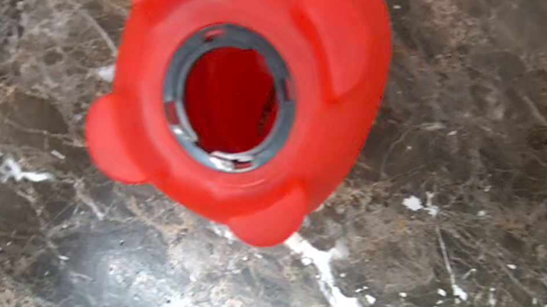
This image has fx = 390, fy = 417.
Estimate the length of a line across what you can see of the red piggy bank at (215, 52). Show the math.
Real size: about 8.8 cm
Edges: (125, 28), (381, 98)
Apparent size = sqrt((381 - 125)^2 + (98 - 28)^2) = 265 px
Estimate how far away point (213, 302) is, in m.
0.22
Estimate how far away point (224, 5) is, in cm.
11.7
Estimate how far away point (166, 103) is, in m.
0.12
